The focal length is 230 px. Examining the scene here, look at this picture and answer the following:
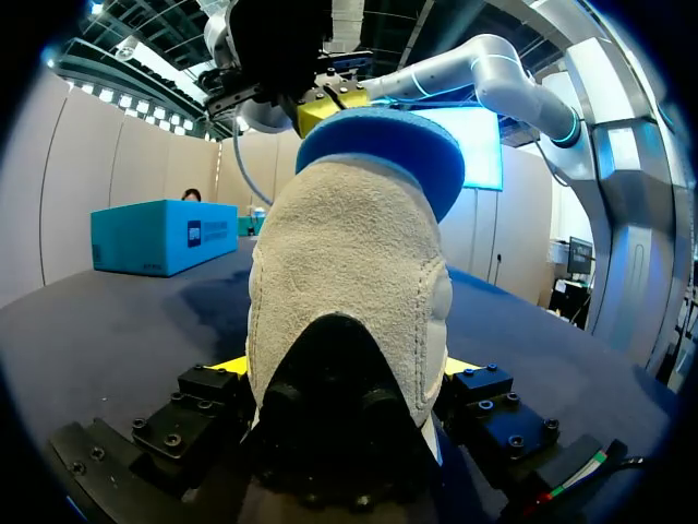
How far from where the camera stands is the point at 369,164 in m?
0.07

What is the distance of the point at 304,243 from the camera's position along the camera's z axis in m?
0.07

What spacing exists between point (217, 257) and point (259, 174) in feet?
6.92

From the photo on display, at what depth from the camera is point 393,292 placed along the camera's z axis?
63 millimetres

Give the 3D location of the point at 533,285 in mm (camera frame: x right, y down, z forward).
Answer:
(2191, 211, 2047)

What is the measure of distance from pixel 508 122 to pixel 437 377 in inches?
145.98

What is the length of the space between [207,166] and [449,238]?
2842 millimetres

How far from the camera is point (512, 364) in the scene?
0.494 ft

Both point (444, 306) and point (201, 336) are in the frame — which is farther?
point (201, 336)

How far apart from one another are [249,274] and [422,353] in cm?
39.5

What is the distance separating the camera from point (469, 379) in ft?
0.22

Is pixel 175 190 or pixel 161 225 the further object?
pixel 175 190

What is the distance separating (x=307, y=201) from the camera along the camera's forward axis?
6.9 cm

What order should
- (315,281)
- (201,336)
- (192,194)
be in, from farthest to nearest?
(192,194) > (201,336) > (315,281)

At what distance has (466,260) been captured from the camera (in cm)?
205.9

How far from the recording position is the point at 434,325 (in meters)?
0.07

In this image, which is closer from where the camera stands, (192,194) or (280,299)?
(280,299)

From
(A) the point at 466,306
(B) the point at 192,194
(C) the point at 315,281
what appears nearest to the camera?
(C) the point at 315,281

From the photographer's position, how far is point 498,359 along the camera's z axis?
160 mm

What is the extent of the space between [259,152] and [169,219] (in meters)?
2.36

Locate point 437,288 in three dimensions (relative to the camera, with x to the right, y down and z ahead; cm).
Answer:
(2.9, 0.7, 6.9)

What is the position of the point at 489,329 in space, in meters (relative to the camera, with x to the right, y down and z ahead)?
(0.163, 0.071, 0.223)

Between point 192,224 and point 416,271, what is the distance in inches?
19.17
